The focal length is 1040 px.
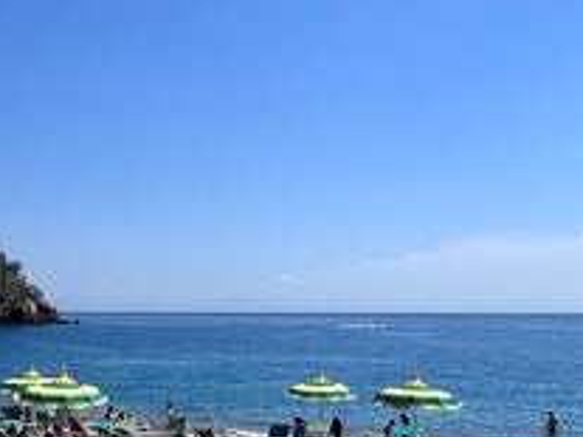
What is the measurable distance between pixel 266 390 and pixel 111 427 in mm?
31221

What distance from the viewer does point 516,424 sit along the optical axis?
42.9 metres

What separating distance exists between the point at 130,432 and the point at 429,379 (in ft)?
152

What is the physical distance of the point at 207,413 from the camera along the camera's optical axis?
45482mm

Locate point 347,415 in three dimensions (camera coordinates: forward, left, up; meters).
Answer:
(45.91, -2.47, -8.78)

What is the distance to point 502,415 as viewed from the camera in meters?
46.6

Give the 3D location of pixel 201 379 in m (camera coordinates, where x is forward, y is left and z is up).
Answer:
(67.91, 6.00, -10.62)

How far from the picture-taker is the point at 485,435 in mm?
37545

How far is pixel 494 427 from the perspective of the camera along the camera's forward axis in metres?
41.6

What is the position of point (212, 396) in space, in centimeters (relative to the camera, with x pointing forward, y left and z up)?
(5522, 427, -955)

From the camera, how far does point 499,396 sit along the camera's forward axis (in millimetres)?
57759

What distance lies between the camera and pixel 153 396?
179ft

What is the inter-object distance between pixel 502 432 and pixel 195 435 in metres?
15.4

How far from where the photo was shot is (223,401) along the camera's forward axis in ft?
170

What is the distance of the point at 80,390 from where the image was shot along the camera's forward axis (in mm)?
26261
